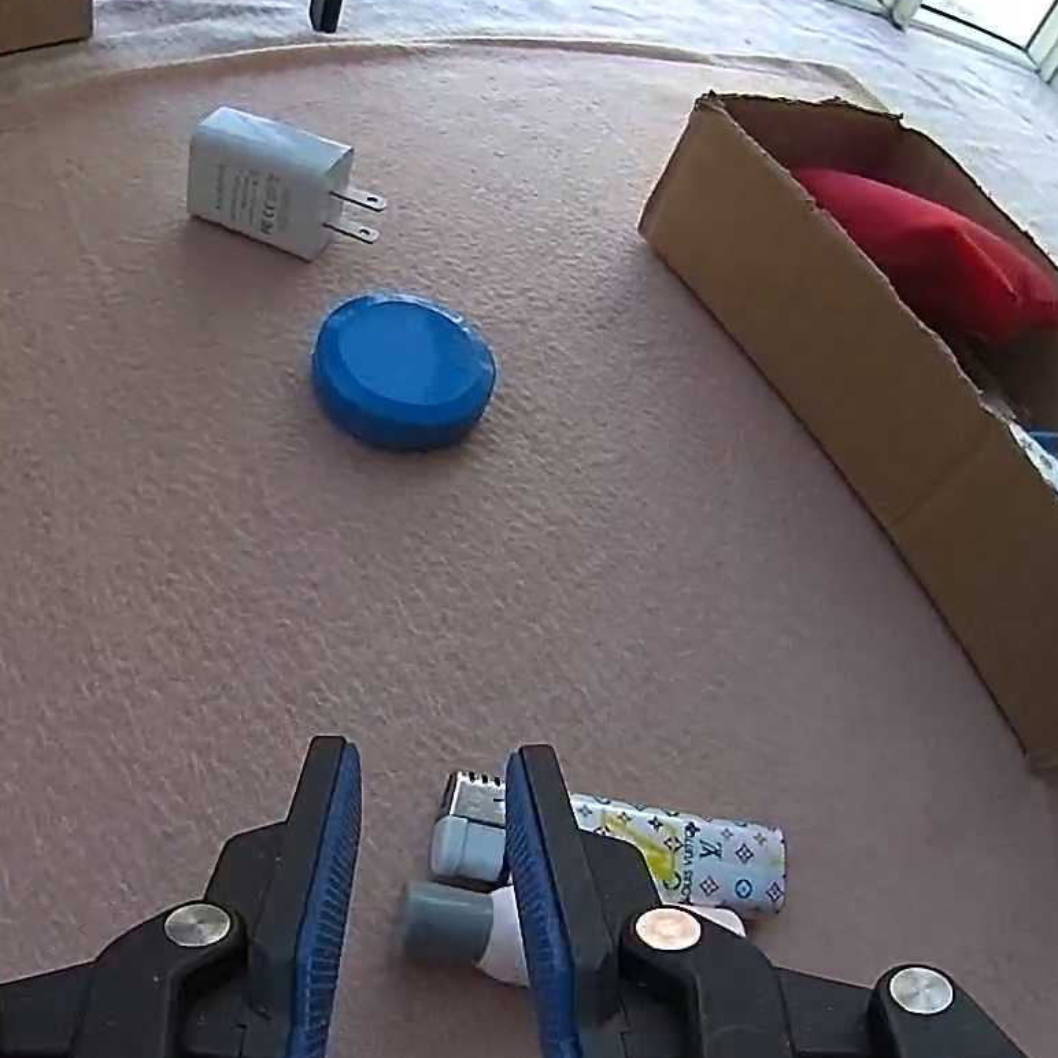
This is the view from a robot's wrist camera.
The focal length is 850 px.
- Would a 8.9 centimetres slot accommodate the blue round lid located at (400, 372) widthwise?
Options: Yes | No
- Yes
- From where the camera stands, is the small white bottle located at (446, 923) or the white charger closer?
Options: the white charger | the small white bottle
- the small white bottle
